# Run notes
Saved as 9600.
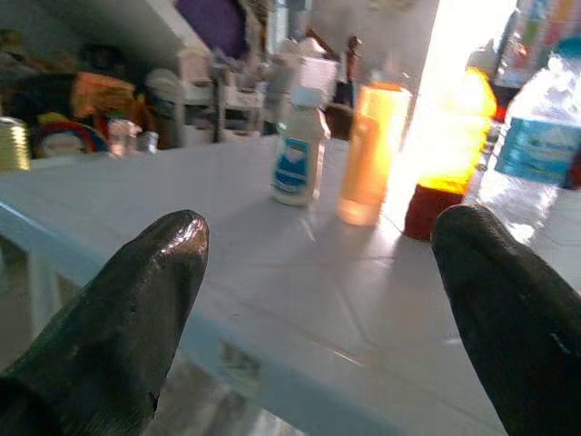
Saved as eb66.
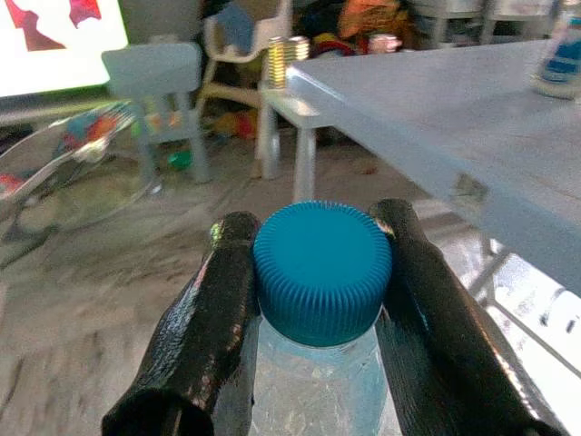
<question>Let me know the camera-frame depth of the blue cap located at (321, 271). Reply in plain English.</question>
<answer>Relative to the camera, the blue cap located at (321, 271) sits at a depth of 2.9 inches.</answer>
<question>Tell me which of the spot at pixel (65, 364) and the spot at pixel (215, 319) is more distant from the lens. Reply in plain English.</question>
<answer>When the spot at pixel (65, 364) and the spot at pixel (215, 319) are compared by camera distance, the farther is the spot at pixel (65, 364).</answer>
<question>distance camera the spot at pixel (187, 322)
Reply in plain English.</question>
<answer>From the viewpoint of this photo, the spot at pixel (187, 322) is 2.4 inches away.</answer>
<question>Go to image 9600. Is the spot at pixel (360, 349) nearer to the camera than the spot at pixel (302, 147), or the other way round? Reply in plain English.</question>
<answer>Out of the spot at pixel (302, 147) and the spot at pixel (360, 349), closest to the camera is the spot at pixel (360, 349).</answer>
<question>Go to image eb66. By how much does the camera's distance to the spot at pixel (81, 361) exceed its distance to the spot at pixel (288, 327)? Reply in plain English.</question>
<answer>The spot at pixel (81, 361) is more remote from the camera than the spot at pixel (288, 327) by 35.5 inches.</answer>
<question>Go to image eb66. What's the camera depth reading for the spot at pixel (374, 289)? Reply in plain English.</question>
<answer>The estimated depth of the spot at pixel (374, 289) from the camera is 2.8 inches.</answer>
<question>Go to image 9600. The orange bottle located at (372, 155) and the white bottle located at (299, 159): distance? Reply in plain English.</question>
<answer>From the orange bottle located at (372, 155) to the white bottle located at (299, 159) it is 3.3 inches.</answer>
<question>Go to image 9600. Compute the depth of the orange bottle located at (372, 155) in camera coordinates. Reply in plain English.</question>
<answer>The estimated depth of the orange bottle located at (372, 155) from the camera is 15.4 inches.</answer>
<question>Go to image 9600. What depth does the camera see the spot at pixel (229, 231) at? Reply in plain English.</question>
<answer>Seen from the camera, the spot at pixel (229, 231) lies at a depth of 13.6 inches.</answer>
